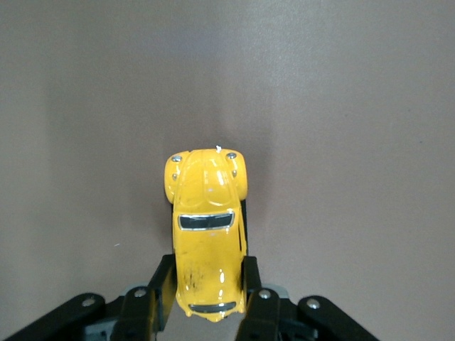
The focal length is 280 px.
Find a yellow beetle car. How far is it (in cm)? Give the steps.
Location: (205, 227)
Edge pixels: (202, 149), (220, 319)
Span in pixels = √((220 - 202)² + (319 - 149)²) = 171 px
Real span ≈ 9.0 cm
Distance = focal length × real span / span in pixels = 280 × 9.0 / 171 = 14.7 cm
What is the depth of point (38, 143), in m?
0.172
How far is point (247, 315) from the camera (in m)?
0.103
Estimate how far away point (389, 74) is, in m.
0.173
